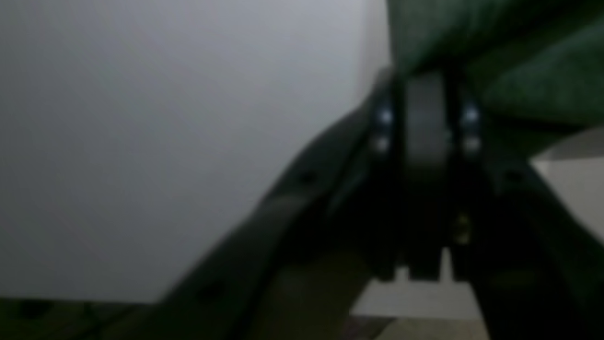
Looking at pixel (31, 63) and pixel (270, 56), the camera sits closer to pixel (270, 56).
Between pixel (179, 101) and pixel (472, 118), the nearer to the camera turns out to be pixel (472, 118).
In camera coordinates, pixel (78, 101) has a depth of 30.2 cm.
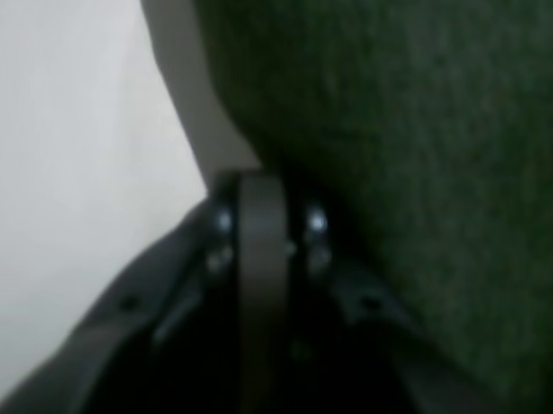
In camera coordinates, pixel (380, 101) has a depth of 10.4 cm.
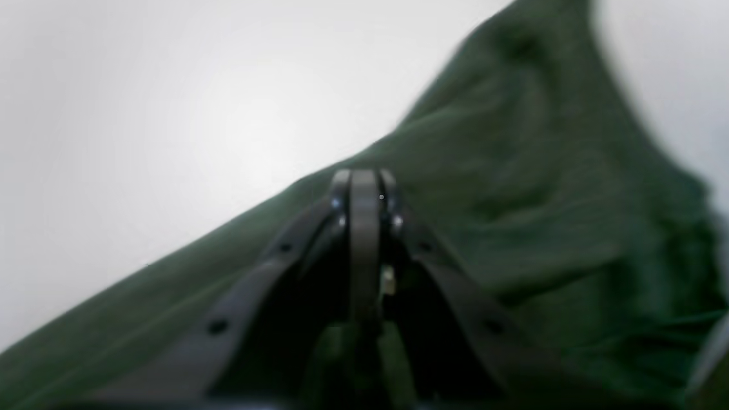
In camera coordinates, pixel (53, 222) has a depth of 12.7 cm.
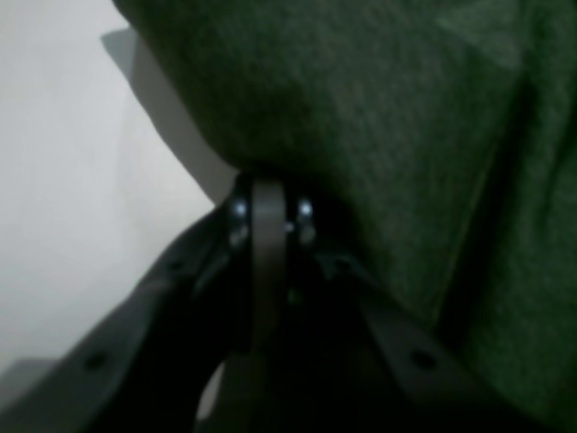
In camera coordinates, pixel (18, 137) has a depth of 10.3 cm.
